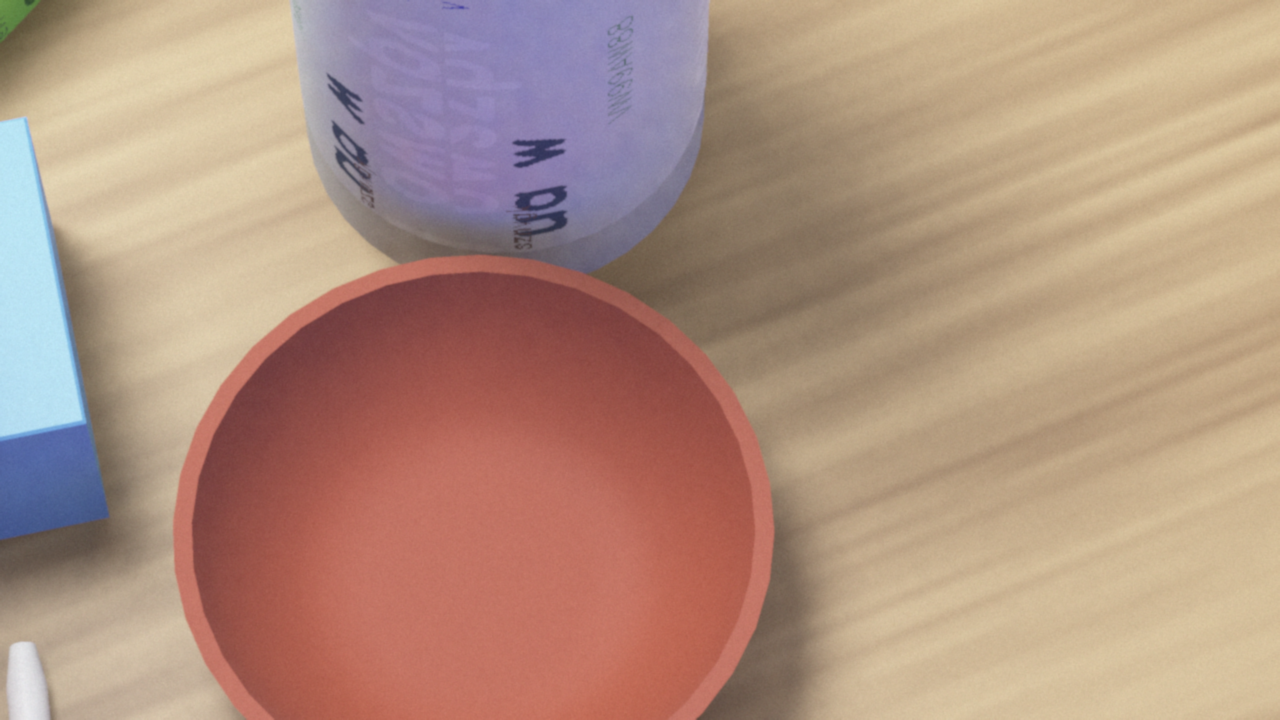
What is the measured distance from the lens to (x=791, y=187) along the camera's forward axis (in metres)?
0.829

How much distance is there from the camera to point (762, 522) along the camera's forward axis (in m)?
0.773

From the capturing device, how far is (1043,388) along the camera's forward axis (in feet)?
2.672

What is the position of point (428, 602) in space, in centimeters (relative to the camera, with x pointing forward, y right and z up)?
(79.4, -3.4, -4.0)

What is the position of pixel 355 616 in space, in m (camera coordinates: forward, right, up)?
(0.793, -0.046, -0.042)

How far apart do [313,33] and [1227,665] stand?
18.1 cm

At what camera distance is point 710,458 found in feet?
2.582

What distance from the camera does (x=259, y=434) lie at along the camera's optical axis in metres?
0.789

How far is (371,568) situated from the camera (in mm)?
796

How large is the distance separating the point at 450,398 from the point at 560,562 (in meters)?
0.033

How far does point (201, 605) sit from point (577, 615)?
0.064m

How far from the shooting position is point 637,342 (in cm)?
79.1

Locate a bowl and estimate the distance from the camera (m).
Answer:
(473, 506), 0.801 m

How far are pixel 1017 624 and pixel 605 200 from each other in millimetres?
97

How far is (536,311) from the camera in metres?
0.796
